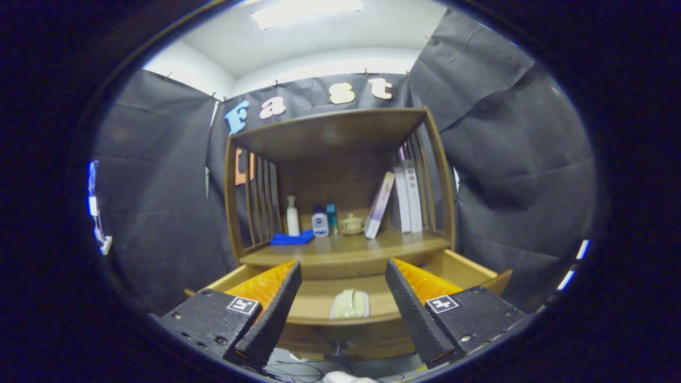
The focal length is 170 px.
nearer to lens (the drawer at (479, 268) / the countertop at (340, 249)):
the drawer
nearer to lens (the blue cloth at (287, 239) / the spot at pixel (238, 108)):
the blue cloth at (287, 239)
nearer to lens (the wooden cabinet at (340, 139) / the small lidded pot at (350, 225)):
the wooden cabinet
nearer to lens (the white pump bottle at (292, 216) / the spot at pixel (307, 86)):
the white pump bottle at (292, 216)
nearer to lens (the spot at pixel (443, 206) / the spot at pixel (346, 130)):
the spot at pixel (443, 206)
nearer to lens (the spot at pixel (353, 80) / the spot at pixel (357, 231)):
the spot at pixel (357, 231)
